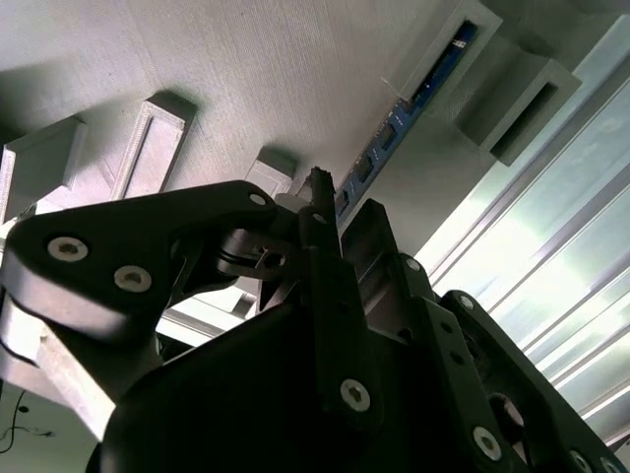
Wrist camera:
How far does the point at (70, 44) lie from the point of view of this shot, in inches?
5.8 inches
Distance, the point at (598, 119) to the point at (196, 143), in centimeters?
17.2 centimeters
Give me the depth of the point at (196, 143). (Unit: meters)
0.166 meters
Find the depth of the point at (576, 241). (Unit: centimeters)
19.5 centimeters
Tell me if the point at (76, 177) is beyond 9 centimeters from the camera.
Yes
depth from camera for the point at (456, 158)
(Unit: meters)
0.169 meters
